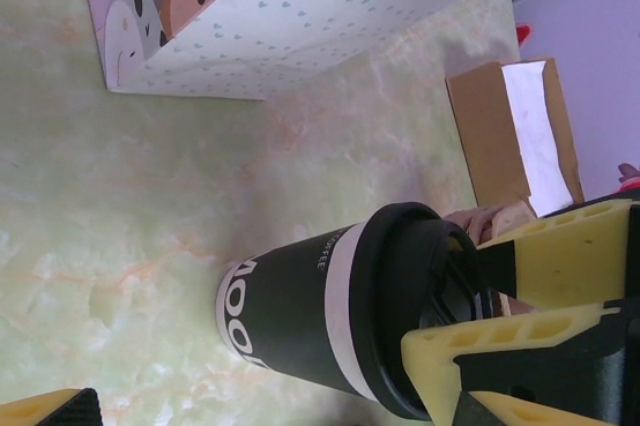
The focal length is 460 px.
**does the gripper need to shift left to line up with the takeout coffee located at column 305, row 312
Write 1 for yes and 0 for no.**
0

**How far is the white gift bag located at column 282, row 23 from the end effector fingertips?**
~15.1 cm

**How deep is the takeout coffee located at column 305, row 312 relative to the fingertips, in the gripper's pointing direction?**
~8.2 cm

